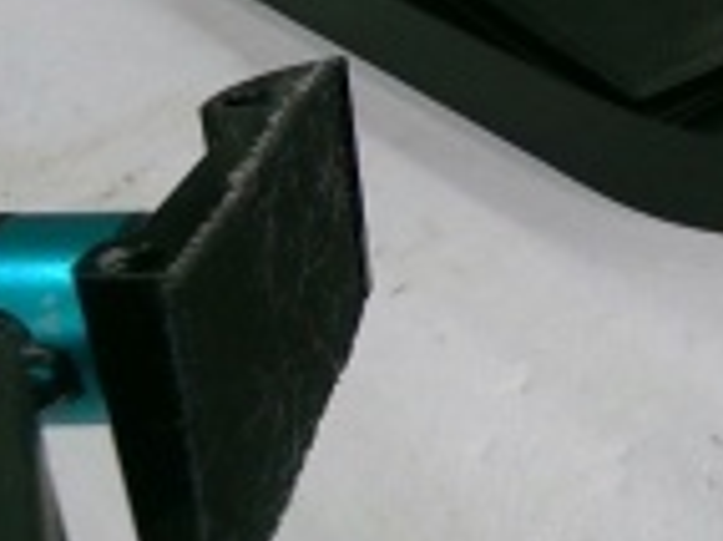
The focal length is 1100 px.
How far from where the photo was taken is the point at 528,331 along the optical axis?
0.25m

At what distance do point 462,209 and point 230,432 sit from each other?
0.21m

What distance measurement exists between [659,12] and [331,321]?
23.9 cm

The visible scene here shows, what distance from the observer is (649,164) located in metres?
0.27

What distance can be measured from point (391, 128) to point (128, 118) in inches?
2.92

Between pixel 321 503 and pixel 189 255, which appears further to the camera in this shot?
pixel 321 503

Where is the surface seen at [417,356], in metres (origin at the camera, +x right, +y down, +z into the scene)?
(0.013, 0.019, 0.251)

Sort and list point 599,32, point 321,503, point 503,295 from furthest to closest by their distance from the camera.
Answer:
point 599,32 > point 503,295 > point 321,503

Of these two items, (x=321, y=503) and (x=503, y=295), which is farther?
(x=503, y=295)

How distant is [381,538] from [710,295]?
0.10 meters

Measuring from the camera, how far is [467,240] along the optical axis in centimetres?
27.8

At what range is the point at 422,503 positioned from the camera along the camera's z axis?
22.3cm

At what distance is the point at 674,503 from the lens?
0.700 ft

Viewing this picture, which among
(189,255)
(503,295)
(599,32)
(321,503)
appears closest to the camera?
(189,255)

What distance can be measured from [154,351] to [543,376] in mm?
173

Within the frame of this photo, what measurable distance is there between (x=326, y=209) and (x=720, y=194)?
180 mm

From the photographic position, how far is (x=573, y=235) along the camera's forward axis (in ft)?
0.90

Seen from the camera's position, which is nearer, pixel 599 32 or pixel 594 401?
pixel 594 401

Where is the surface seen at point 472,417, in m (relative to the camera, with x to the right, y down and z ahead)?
(0.024, 0.031, 0.237)

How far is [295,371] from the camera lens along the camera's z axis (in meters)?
0.10

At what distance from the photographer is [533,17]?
12.49 inches

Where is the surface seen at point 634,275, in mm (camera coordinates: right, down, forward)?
(66, 2, 262)

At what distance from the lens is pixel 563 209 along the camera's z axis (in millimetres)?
282
